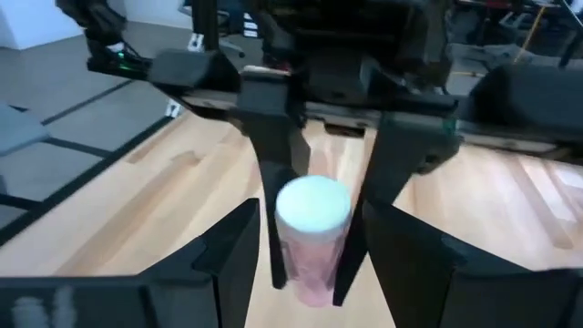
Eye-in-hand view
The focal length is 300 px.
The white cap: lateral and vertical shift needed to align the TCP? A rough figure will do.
2mm to the left, then 4mm up
